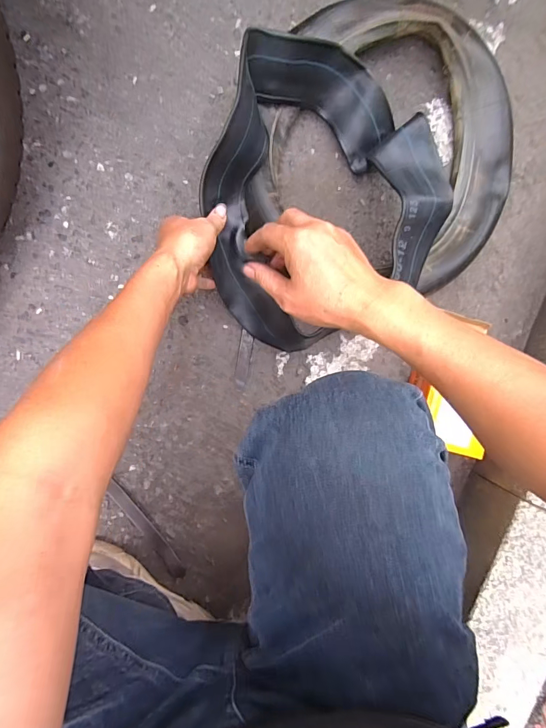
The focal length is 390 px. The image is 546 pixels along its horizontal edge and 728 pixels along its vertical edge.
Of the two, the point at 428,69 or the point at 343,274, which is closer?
the point at 343,274

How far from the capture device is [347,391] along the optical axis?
0.265m

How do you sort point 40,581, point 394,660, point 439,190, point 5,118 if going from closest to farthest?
point 40,581, point 394,660, point 5,118, point 439,190

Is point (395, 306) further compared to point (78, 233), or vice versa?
point (78, 233)

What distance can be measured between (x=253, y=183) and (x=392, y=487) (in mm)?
428

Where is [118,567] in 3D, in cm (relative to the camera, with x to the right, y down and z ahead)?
(-21.8, 28.7, 54.8)

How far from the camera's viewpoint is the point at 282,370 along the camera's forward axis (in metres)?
0.581

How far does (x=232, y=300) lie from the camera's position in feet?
1.780

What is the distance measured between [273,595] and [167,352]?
375 mm

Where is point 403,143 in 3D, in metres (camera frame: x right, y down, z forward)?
(0.166, -0.281, 0.491)

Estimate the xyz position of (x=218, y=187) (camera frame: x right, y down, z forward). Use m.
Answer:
(-0.066, -0.213, 0.469)

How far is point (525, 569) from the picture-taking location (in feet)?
1.602

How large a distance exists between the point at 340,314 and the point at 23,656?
28.1 centimetres

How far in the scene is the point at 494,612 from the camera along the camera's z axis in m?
0.489

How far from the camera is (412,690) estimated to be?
26.5 centimetres

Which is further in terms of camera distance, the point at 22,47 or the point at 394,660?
the point at 22,47

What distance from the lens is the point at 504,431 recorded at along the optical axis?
0.922ft

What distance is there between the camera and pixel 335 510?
242 millimetres

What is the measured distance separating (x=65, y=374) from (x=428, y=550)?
0.880 ft

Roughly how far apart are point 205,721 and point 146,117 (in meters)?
0.698

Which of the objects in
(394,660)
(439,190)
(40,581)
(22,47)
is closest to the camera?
(40,581)

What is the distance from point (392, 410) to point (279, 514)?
0.349 feet

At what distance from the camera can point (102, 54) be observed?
54.6 cm
